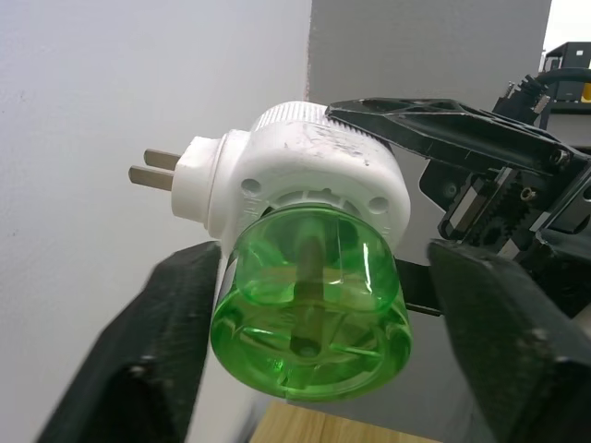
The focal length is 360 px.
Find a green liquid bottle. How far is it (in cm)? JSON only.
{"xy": [310, 323], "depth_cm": 7.7}
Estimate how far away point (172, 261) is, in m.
0.080
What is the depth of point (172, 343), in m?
0.061
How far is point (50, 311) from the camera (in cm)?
25.0
